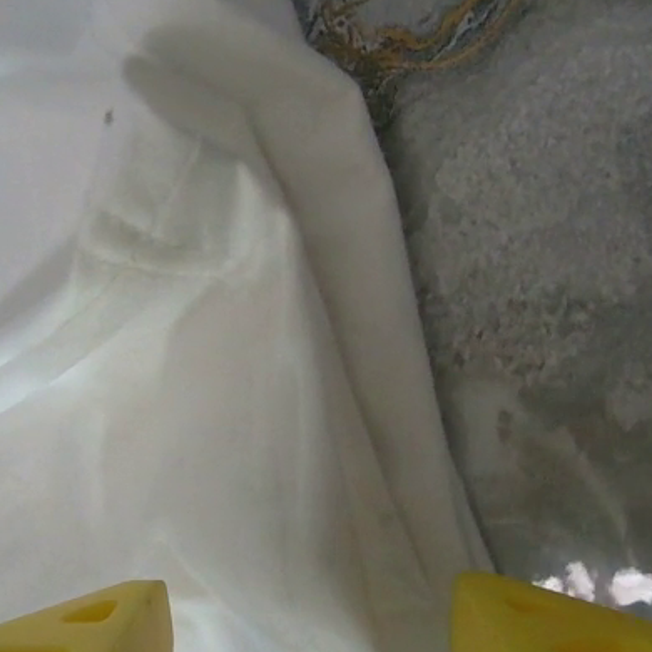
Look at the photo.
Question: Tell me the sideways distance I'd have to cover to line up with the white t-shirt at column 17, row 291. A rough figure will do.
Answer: left 7 centimeters

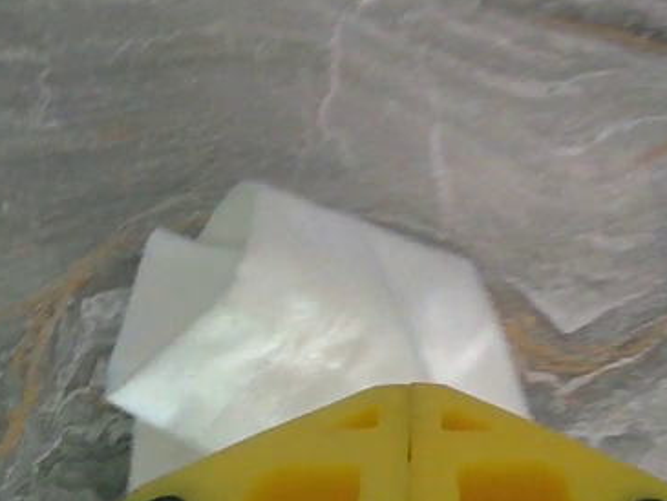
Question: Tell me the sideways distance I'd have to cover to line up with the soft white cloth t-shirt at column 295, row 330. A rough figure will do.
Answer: left 2 centimeters

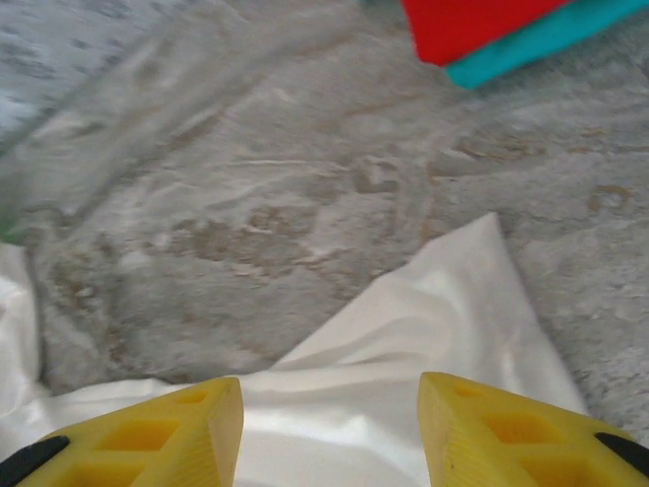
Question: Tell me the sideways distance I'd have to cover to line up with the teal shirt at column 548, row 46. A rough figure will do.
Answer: right 9 centimeters

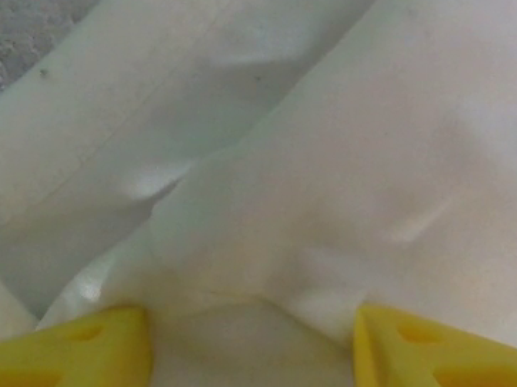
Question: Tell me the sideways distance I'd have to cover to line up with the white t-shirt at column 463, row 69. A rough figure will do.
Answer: right 4 centimeters

